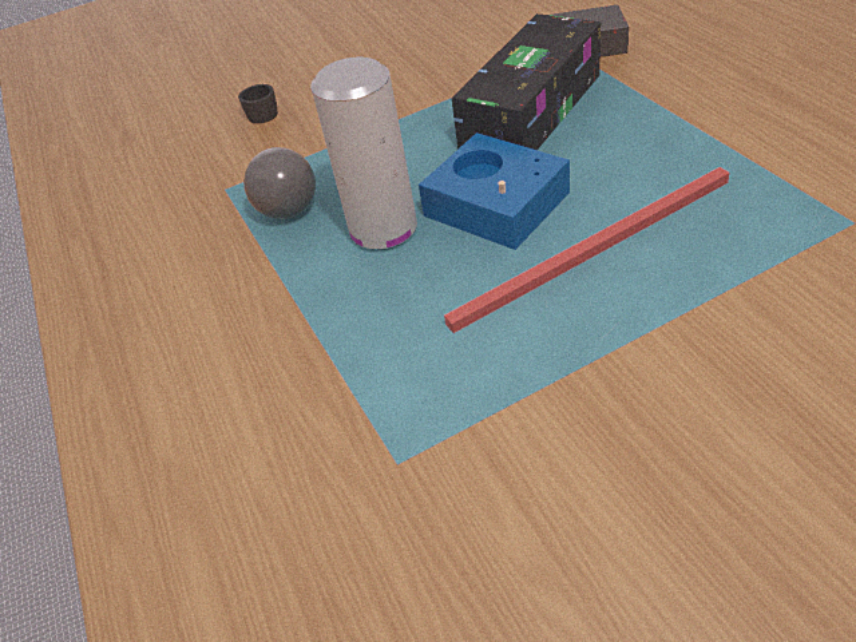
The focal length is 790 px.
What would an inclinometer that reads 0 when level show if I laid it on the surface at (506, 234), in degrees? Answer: 90°
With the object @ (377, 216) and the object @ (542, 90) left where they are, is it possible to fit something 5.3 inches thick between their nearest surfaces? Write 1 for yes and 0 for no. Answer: 0
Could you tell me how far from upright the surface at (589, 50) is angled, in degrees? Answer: 0°
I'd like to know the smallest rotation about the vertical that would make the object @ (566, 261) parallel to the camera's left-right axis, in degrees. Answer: 32°
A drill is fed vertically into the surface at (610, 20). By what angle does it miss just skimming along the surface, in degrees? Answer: 90°
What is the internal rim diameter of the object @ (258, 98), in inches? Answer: 1.1 inches
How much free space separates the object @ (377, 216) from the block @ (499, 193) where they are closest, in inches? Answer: 0.3 inches
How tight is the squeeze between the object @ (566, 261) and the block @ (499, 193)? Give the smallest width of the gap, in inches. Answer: 1.3 inches
